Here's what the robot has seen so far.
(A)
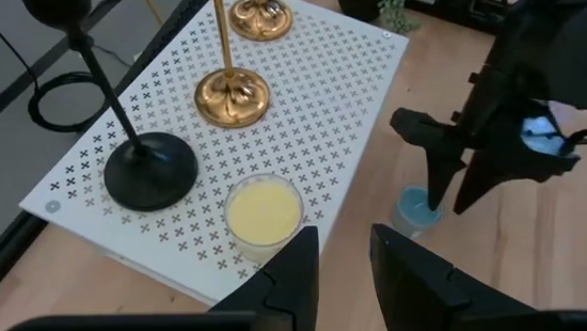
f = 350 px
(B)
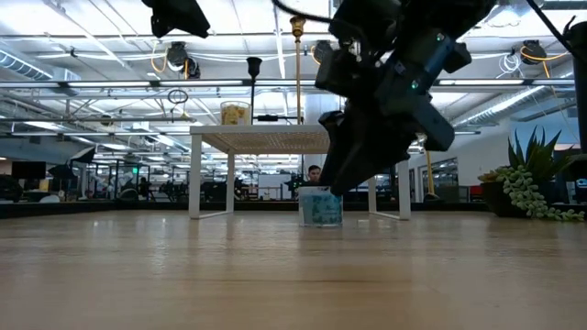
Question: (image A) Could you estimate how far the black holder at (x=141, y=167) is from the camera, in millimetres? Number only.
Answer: 254

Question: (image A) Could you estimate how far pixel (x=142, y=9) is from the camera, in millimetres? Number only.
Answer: 1866

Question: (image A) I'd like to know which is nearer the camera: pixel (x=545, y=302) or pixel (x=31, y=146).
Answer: pixel (x=545, y=302)

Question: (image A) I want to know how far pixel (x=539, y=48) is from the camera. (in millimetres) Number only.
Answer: 234

